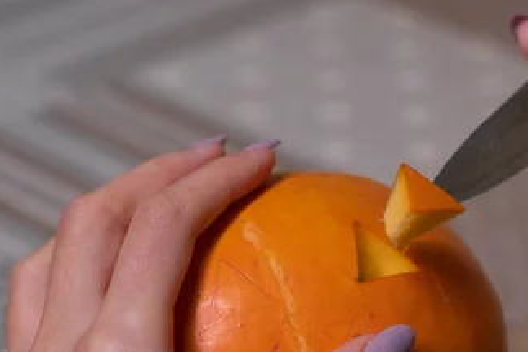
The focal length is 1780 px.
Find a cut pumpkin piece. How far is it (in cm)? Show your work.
Pixel: (416, 207)
Opposite edges: (388, 234), (437, 187)
Size in the image = √((437 - 388)² + (234 - 187)²) = 68 px
Physical size ≈ 2.3 cm
Distance from the camera = focal length × physical size / size in the image = 1780 × 2.3 / 68 = 60.2 cm
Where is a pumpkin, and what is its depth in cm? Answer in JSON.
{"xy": [321, 305], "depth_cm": 59.8}
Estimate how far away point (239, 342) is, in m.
0.598
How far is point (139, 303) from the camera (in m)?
0.582
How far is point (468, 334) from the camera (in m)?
0.624
